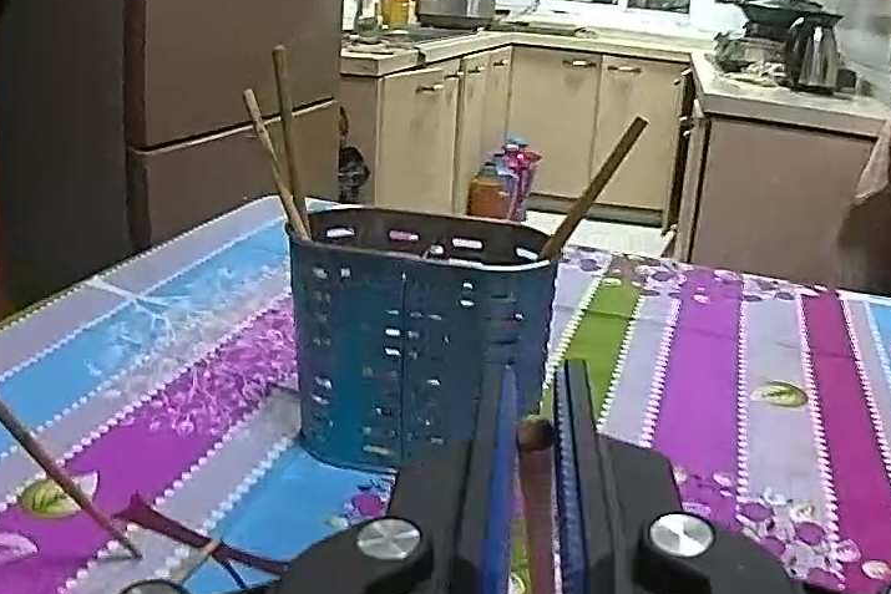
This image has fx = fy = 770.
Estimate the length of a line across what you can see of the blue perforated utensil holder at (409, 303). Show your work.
Actual size ≈ 14.5 cm
Opposite edges: (297, 338), (547, 338)
Apparent size = 547 - 297 = 250 px
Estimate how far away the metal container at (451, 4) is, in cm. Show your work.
Actual size ≈ 34.8 cm
Opposite edges: (414, 1), (495, 7)
Apparent size = √((495 - 414)² + (7 - 1)²) = 81 px
Depth = focal length · actual size / apparent size = 770 · 34.8 / 81 = 330.8 cm
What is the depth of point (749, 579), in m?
0.07
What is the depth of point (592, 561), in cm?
7.9
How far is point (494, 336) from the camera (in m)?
0.41
